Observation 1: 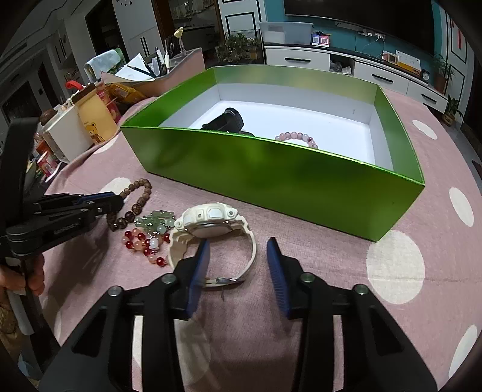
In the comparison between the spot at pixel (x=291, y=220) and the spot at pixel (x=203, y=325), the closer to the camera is the spot at pixel (x=203, y=325).
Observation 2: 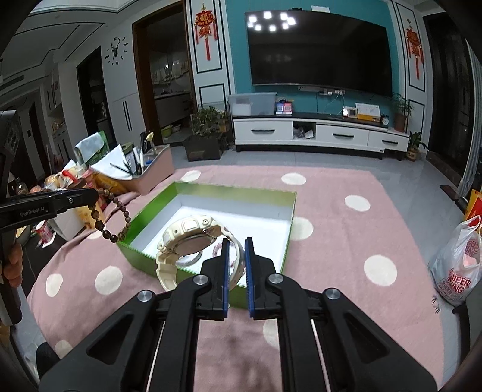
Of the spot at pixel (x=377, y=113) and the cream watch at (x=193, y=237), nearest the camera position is the cream watch at (x=193, y=237).
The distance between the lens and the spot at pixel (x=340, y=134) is 62.8 inches.
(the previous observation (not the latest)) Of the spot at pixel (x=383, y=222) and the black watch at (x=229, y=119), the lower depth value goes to the spot at pixel (x=383, y=222).
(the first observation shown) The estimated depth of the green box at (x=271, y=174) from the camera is 4.9 inches.
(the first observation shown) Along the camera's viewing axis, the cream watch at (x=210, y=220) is 4.7 inches out.
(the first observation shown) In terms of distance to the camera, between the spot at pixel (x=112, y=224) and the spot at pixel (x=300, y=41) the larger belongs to the spot at pixel (x=300, y=41).
